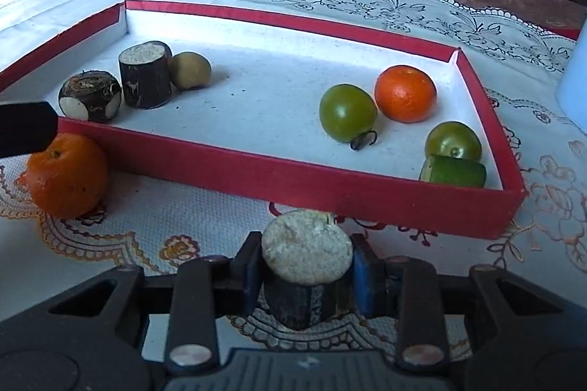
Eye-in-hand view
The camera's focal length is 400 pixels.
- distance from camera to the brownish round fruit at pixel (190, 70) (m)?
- roughly 0.264 m
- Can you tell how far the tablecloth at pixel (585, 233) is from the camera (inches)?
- roughly 7.8 in
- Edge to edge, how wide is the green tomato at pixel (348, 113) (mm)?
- roughly 33 mm
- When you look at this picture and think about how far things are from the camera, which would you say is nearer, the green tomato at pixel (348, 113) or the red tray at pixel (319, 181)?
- the red tray
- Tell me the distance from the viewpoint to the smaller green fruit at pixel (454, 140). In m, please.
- roughly 0.209 m
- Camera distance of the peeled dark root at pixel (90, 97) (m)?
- roughly 0.215 m
